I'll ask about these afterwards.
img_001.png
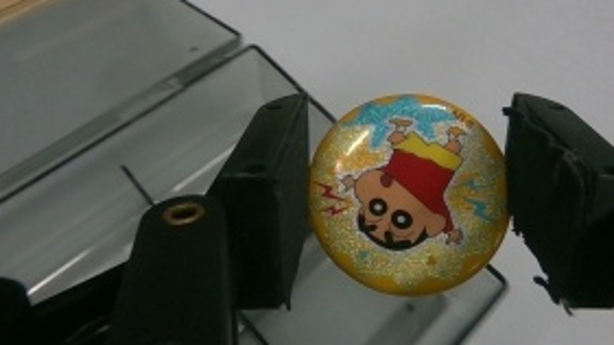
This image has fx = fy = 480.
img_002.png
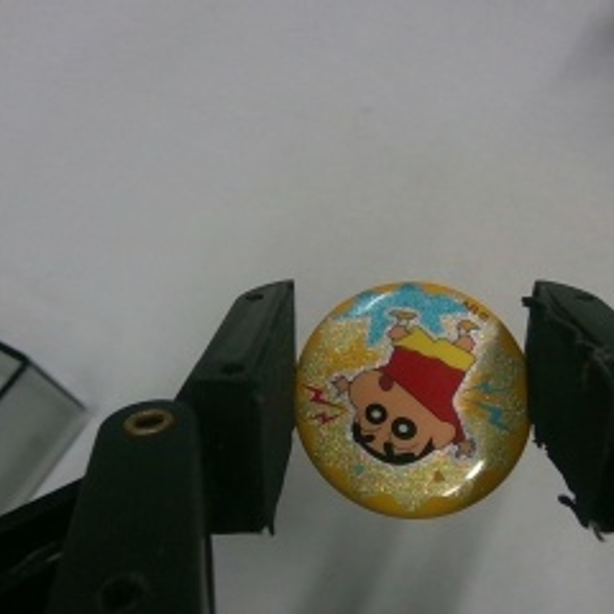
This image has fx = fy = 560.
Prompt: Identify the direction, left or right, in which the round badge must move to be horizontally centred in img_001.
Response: left

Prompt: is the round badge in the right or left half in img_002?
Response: right

